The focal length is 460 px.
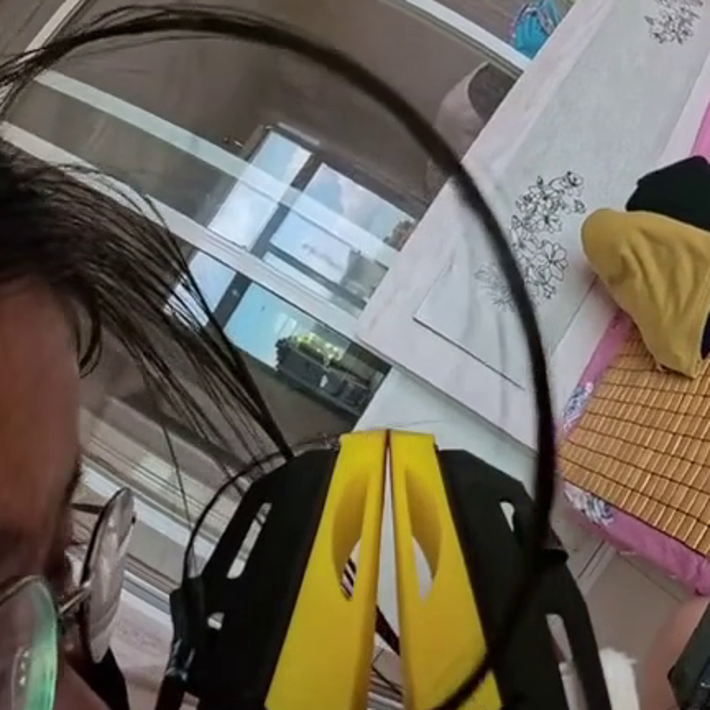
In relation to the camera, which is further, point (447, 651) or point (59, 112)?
point (59, 112)

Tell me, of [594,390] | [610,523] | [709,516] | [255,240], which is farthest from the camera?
[255,240]

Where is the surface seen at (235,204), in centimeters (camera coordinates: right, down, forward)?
(-32.8, -42.0, 123.8)

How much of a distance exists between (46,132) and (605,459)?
1.748 meters

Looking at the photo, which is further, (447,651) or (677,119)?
(677,119)

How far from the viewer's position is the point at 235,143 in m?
1.259

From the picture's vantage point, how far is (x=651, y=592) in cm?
101.1

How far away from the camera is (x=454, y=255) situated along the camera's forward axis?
114.0cm

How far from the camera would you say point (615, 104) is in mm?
1114

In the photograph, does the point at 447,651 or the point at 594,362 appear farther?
the point at 594,362

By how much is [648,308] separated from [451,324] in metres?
0.481

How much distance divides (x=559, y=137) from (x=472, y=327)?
59.0 cm

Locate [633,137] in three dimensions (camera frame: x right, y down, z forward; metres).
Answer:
(0.769, -0.648, 1.106)

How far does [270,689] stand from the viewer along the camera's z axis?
2.14 inches

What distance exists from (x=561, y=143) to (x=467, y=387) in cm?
71.3

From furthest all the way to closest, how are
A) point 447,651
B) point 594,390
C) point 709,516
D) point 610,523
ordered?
point 594,390 → point 610,523 → point 709,516 → point 447,651

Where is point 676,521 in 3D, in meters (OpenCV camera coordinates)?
(0.513, 0.248, 0.588)

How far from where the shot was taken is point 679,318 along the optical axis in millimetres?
701

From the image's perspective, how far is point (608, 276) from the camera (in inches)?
34.28

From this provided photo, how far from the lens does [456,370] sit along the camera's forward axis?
3.723 feet

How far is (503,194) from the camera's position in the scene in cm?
112.8

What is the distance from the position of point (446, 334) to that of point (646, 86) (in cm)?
100.5

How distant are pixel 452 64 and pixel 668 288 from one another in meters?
1.018
